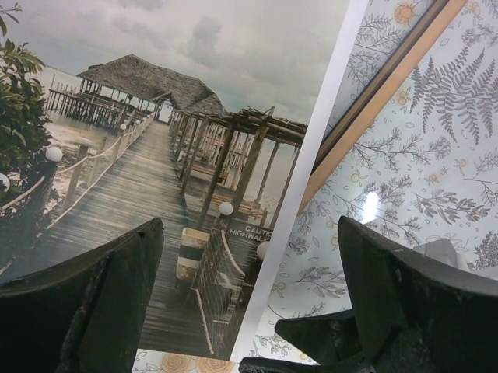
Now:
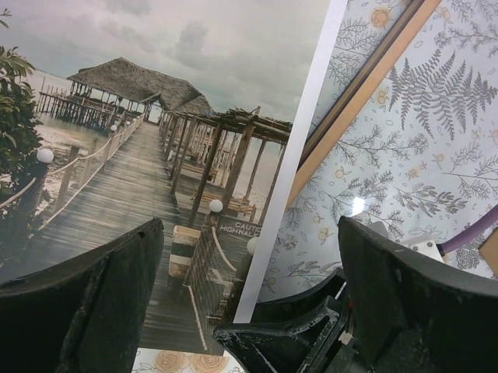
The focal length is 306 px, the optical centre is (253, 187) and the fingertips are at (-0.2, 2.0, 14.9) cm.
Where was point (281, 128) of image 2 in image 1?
[295, 129]
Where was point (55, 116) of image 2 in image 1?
[65, 114]
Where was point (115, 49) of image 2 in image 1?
[126, 45]
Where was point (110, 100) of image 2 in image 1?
[120, 98]
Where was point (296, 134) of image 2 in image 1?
[310, 136]
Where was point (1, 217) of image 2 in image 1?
[10, 216]
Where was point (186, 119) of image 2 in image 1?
[197, 118]
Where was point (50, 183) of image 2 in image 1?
[58, 181]
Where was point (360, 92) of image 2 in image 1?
[380, 93]
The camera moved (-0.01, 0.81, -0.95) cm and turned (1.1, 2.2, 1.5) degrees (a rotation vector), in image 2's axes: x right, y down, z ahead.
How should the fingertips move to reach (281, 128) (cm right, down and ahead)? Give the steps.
In image 1: (295, 129)
Lens distortion: small
Corrected for the turn = (295, 129) rotated by (-1.1, -2.2, -1.5) degrees = (282, 134)
Shift in y = 134 − 128 = 6 px, too small to triangulate
Depth by eye ≈ 28.5 cm
Right of the camera = (x − centre x) × depth ÷ focal length = (281 − 253) × 28.5 ÷ 306 = 2.6 cm
Down from the camera = (y − centre y) × depth ÷ focal length = (128 − 187) × 28.5 ÷ 306 = -5.5 cm
From the fingertips = (right, down, depth) − fingertips = (2.6, -5.5, 28.5) − (-0.2, 2.0, 14.9) = (2.8, -7.5, 13.6) cm
If I closed now, would that point be between the fingertips? no
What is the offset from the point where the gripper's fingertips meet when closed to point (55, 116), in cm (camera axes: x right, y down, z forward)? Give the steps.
In image 1: (65, 114)
Lens distortion: small
Corrected for the turn = (65, 114) rotated by (-1.1, -2.2, -1.5) degrees = (47, 124)
Shift in x = 47 − 55 = -8 px, too small to triangulate
Depth by eye ≈ 24.2 cm
Right of the camera ≈ -15.9 cm
Down from the camera ≈ -5.7 cm
From the fingertips = (right, down, depth) − fingertips = (-15.9, -5.7, 24.2) − (-0.2, 2.0, 14.9) = (-15.7, -7.7, 9.3) cm
If I closed now, would that point be between the fingertips? no
